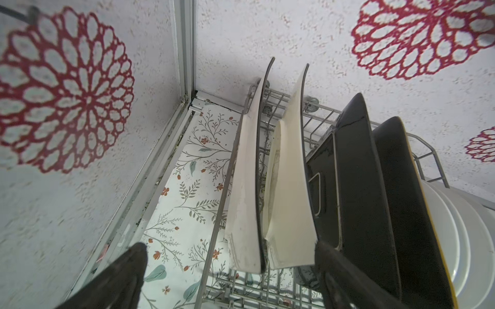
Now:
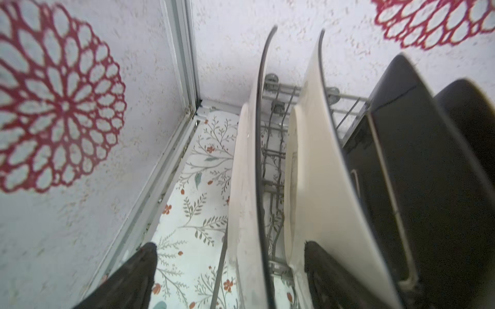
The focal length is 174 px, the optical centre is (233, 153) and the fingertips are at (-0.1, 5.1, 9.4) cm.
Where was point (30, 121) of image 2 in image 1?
[63, 114]
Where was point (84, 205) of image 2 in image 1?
[95, 184]
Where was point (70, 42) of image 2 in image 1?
[97, 44]
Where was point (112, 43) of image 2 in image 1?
[127, 42]
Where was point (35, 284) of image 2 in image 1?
[55, 247]
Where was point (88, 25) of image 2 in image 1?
[111, 28]
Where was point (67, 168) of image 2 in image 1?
[85, 153]
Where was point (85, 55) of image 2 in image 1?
[107, 55]
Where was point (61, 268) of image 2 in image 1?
[74, 236]
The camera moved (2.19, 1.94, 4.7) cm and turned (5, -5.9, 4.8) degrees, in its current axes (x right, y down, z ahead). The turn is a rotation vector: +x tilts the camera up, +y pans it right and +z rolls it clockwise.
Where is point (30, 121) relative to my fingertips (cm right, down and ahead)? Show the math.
Same point in image 1: (63, 114)
Lens distortion: small
Without the rotation = (63, 114) rotated by (-5, 5.9, -4.8) degrees = (95, 145)
Shift in x = 95 − 30 = 65 px
Pixels from centre = 95 − 233 = -138 px
Depth = (focal length × move right − pixels from centre × move ahead) ÷ shift = (174 × 2.19 − (-138) × 4.7) ÷ 65 = (381.06 − (-648.6)) ÷ 65 = 1029.66 ÷ 65 = 15.8 cm
Right of the camera ≈ -18.5 cm
Down from the camera ≈ -2.7 cm
From the fingertips = (right, down, depth) − fingertips = (-18.5, -2.7, 15.8) − (-0.1, 5.1, 9.4) = (-18.4, -7.8, 6.4) cm
Would the fingertips close on that exact spot? no
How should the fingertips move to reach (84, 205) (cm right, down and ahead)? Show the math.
Same point in image 1: (95, 184)
Lens distortion: small
Without the rotation = (95, 184) rotated by (-5, 5.9, -4.8) degrees = (123, 207)
Shift in x = 123 − 84 = 39 px
Pixels from centre = 123 − 233 = -110 px
Depth = (focal length × move right − pixels from centre × move ahead) ÷ shift = (174 × 2.19 − (-110) × 4.7) ÷ 39 = (381.06 − (-517)) ÷ 39 = 898.06 ÷ 39 = 23.0 cm
Right of the camera ≈ -19.6 cm
Down from the camera ≈ 6.5 cm
From the fingertips = (right, down, depth) − fingertips = (-19.6, 6.5, 23.0) − (-0.1, 5.1, 9.4) = (-19.5, 1.4, 13.6) cm
Would the fingertips close on that exact spot? no
